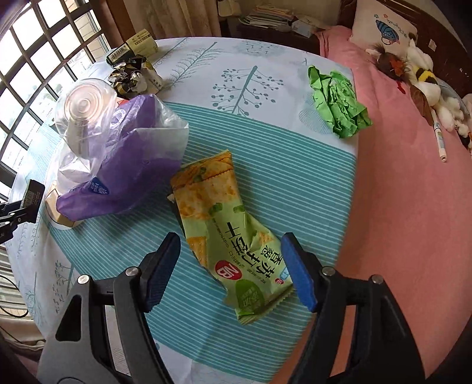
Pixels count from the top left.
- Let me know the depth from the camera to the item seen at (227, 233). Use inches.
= 4.8
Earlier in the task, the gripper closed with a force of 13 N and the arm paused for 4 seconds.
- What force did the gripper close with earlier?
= The gripper closed with a force of 13 N.
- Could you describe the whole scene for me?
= A light blue-grey table holds a crumpled purple and clear bag, a yellowish-green wrapper near the gripper, and a crumpled green wrapper near the far corner. Beside the table is a pink padded seat or bed with a pillow and some soft toys on it. There is a window with dark bars at the upper left.
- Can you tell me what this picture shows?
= A black two-fingered gripper is held over a blue-grey table with several crumpled wrappers and other small items on it.
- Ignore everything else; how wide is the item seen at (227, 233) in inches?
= 2.0
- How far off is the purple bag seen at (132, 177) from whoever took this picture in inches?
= 4.6
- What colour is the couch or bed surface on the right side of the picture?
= Pink
